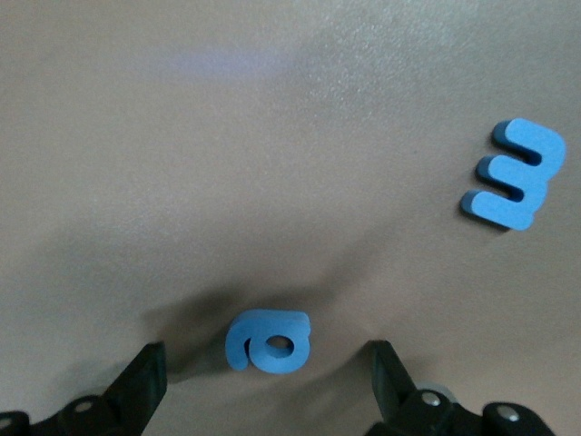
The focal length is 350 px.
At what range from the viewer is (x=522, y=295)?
14.0 centimetres

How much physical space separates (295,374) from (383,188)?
8.5 cm

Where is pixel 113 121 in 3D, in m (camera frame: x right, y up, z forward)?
(-0.067, 0.037, 0.130)

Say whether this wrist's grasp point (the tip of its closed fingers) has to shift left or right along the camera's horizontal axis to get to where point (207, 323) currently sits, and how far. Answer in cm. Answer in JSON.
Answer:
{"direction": "left", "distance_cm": 2.4}

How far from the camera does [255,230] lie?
136mm

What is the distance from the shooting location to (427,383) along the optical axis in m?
0.145

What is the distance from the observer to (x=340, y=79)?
0.415 feet

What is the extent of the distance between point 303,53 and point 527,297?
129 millimetres

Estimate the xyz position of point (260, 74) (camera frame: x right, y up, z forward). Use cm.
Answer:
(-1.2, 5.2, 12.7)

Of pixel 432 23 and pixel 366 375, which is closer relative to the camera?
pixel 432 23

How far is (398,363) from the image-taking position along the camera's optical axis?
0.127 metres

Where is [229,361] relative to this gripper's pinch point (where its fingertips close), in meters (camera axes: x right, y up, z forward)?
(-0.014, 0.005, -0.029)

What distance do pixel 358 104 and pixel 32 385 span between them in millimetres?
179

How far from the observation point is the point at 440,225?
13.5 centimetres

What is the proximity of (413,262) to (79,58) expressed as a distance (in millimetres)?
146

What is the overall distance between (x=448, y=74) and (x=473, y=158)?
32 millimetres

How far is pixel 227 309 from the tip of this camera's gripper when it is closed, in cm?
3.5

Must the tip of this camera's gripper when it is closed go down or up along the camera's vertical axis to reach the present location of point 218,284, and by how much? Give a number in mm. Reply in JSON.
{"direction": "up", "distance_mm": 34}

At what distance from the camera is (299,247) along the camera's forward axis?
13.7 cm

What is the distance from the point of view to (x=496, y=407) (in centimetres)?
9.8

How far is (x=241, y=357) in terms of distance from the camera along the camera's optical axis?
0.135m

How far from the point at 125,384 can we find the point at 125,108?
0.097m

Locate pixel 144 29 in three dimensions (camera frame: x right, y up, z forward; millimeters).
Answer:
(-53, 68, 124)
